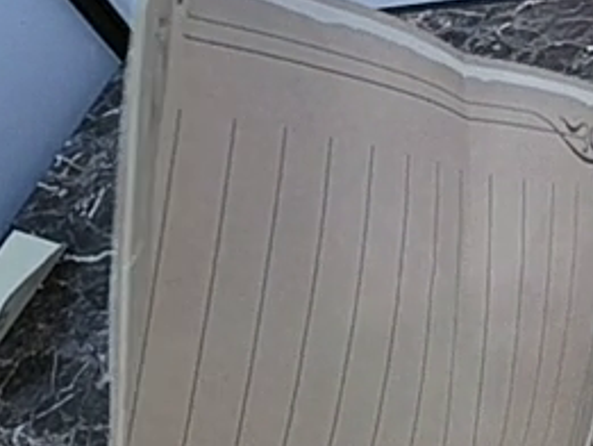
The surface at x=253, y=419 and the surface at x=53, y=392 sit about 53 centimeters from each other.
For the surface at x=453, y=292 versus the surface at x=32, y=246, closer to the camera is the surface at x=453, y=292.
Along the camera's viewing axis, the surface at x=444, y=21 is 70 centimeters out.
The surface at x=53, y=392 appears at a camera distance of 65 centimeters.
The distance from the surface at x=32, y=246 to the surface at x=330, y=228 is 69 centimeters.
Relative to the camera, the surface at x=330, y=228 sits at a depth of 17 centimeters.
